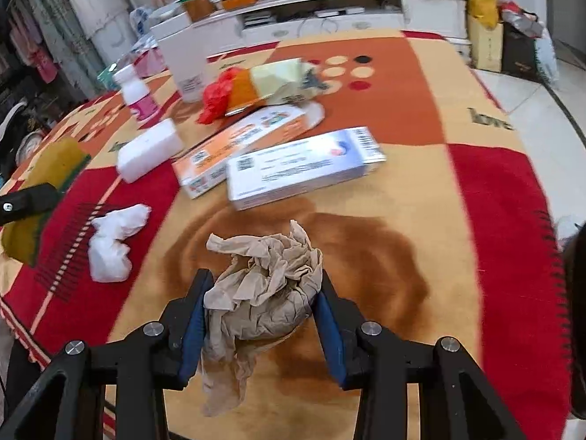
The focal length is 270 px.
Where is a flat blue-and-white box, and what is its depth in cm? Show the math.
Pixel: (305, 168)
Edges: (227, 186), (378, 145)
Apparent size = sqrt((378 - 227)**2 + (186 - 145)**2) = 156 px
Actual size ~ 12.9 cm
Distance from the camera = focal length * actual size / apparent size = 270 * 12.9 / 156 = 22.3 cm
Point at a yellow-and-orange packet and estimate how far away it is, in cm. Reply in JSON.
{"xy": [276, 82], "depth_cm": 24.7}
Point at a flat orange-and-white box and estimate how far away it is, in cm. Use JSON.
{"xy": [240, 146], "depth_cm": 24.9}
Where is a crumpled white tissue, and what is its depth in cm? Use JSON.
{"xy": [115, 241], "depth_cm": 21.5}
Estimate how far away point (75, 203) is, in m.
0.35
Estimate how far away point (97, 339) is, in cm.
18.5
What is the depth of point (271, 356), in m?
0.14
